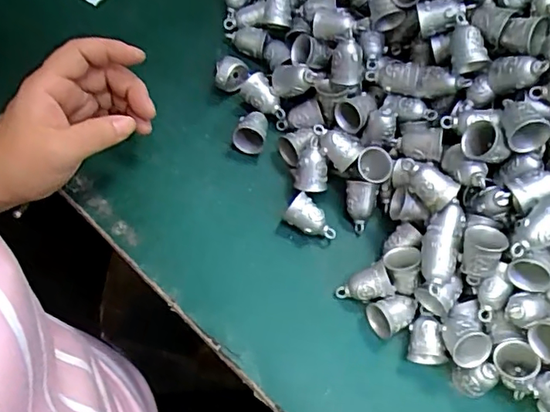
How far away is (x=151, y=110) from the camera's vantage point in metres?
0.382

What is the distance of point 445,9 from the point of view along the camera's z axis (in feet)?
1.201

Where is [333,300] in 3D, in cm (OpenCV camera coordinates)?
(4.0, 6.5, 37.5)

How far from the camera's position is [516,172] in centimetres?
34.5

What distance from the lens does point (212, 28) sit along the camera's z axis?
463 mm

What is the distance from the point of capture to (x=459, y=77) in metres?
0.370

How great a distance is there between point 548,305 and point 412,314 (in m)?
0.081

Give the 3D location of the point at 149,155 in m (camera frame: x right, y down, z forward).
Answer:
(-0.094, -0.038, 0.410)

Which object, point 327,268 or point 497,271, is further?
point 327,268

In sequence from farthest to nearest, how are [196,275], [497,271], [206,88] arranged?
[206,88] → [196,275] → [497,271]

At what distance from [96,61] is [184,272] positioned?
6.02 inches

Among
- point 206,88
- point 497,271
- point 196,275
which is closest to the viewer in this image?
point 497,271

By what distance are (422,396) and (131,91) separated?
282 millimetres

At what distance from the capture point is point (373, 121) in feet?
1.278

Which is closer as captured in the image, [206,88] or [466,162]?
[466,162]

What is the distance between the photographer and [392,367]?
357 millimetres

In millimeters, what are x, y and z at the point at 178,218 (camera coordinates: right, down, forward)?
(-70, 9, 393)

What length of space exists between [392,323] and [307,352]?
0.058 m

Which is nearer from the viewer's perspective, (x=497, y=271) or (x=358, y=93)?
(x=497, y=271)

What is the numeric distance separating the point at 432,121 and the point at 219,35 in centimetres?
19.7

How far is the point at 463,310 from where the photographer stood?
350 mm

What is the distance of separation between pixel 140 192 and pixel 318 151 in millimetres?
133

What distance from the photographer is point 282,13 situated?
0.431 metres
